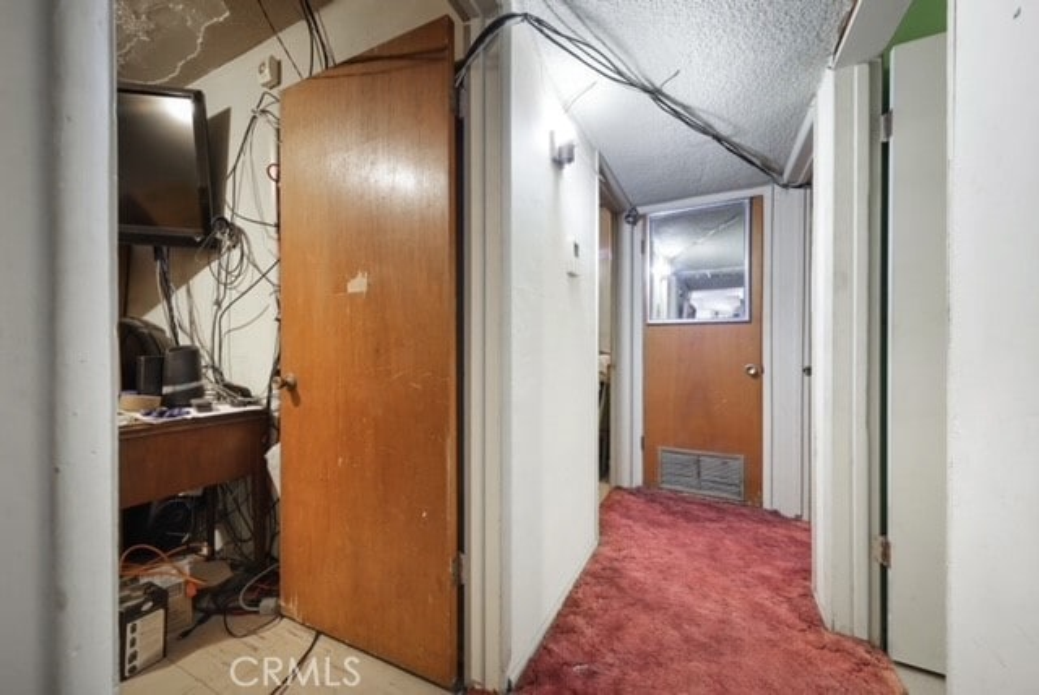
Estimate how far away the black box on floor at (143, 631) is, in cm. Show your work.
Edges: (139, 582), (139, 674)
Real size: about 29.7 cm
Size in pixels = 674 - 582 = 92 px
Focal length: about 420 px
Distance = focal length * real size / size in pixels = 420 * 29.7 / 92 = 135.6 cm
